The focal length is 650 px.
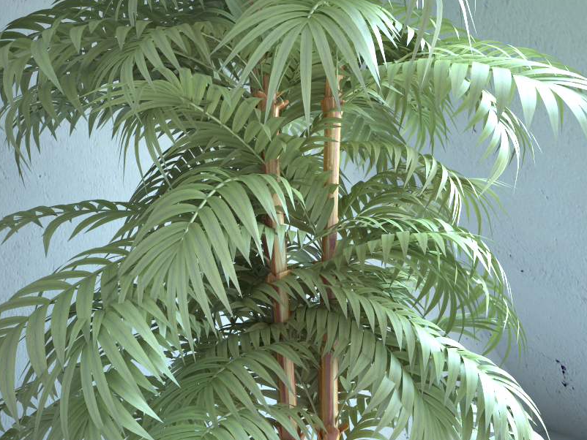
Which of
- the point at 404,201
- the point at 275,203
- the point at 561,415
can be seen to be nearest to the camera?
the point at 275,203

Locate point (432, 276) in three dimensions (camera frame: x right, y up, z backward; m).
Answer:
(0.22, -0.09, -1.04)

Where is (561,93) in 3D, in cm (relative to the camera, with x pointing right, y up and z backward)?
(25, 12, -61)

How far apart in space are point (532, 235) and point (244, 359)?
1.48 metres

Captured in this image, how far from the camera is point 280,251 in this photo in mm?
932

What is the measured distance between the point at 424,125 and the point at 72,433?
0.87 metres

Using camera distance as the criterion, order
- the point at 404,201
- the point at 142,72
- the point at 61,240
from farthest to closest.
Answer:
the point at 61,240 > the point at 404,201 > the point at 142,72

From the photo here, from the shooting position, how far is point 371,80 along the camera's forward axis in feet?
3.06

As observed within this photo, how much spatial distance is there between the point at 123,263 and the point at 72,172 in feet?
4.05

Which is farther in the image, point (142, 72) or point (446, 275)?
point (446, 275)

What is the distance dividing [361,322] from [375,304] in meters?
0.04

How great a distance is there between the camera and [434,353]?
80 centimetres

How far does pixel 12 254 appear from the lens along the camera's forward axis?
1.79m

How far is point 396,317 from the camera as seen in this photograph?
834mm

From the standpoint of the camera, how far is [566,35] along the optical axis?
1.48m

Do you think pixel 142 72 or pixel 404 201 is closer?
pixel 142 72

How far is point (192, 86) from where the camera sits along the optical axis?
759 millimetres

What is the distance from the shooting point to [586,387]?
2.41 meters

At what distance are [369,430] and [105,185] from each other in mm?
1187

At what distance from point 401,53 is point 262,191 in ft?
1.44

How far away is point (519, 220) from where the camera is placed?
2041mm

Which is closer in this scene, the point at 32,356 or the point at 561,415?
the point at 32,356

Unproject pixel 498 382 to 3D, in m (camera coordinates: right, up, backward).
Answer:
(0.25, -0.19, -0.77)
